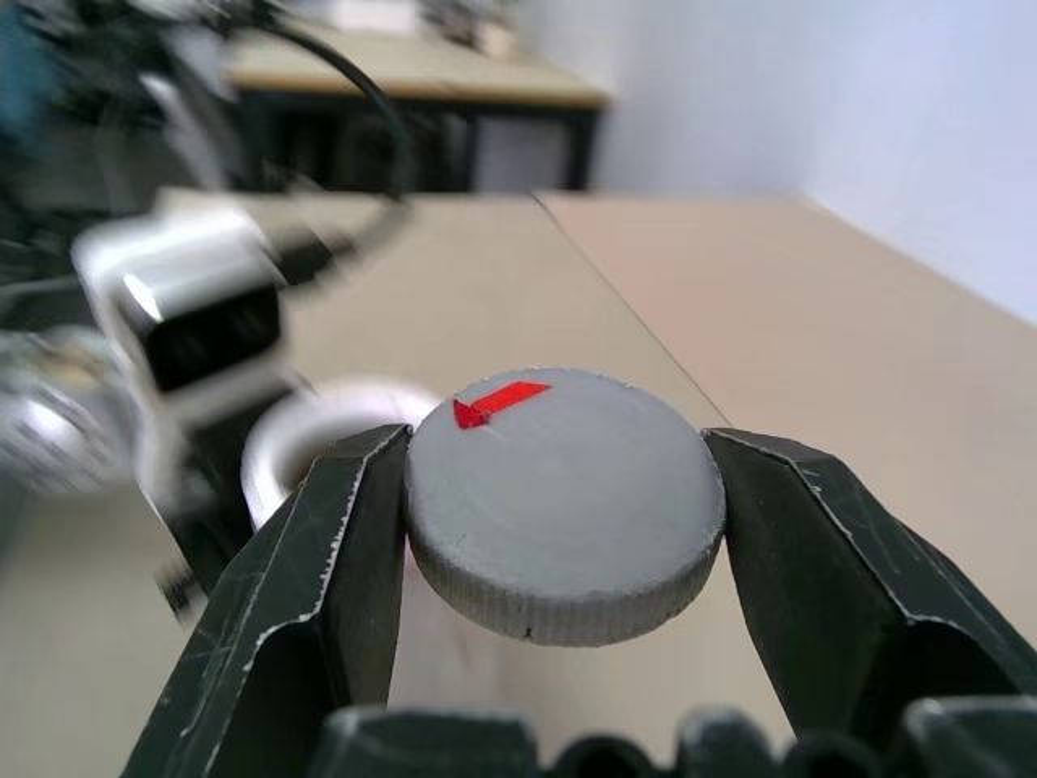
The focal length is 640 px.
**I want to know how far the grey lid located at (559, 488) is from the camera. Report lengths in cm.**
9.3

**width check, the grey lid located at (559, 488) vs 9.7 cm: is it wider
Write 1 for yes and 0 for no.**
0

